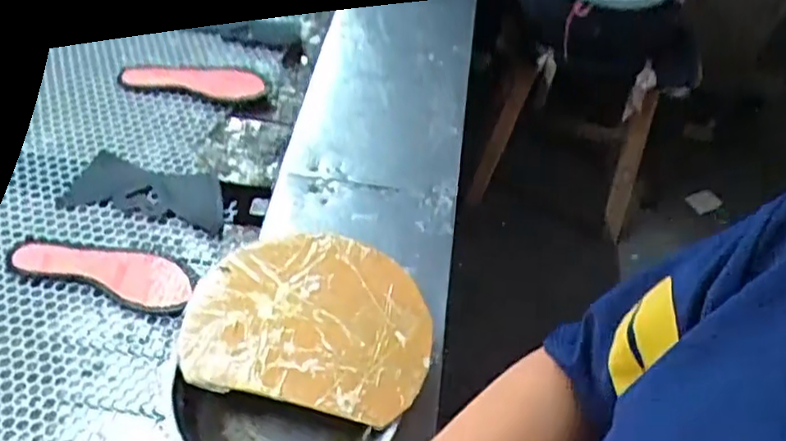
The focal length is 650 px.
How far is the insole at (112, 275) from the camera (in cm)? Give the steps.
Edges: (18, 245), (191, 295)
Actual size ≈ 21.8 cm
Apparent size = √((191 − 18)² + (295 − 245)²) = 180 px
Distance = focal length × actual size / apparent size = 650 × 21.8 / 180 = 78.7 cm
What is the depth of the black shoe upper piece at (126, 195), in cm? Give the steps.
Edges: (60, 198), (223, 229)
Actual size ≈ 22.3 cm
Apparent size = √((223 − 60)² + (229 − 198)²) = 166 px
Distance = focal length × actual size / apparent size = 650 × 22.3 / 166 = 87.3 cm
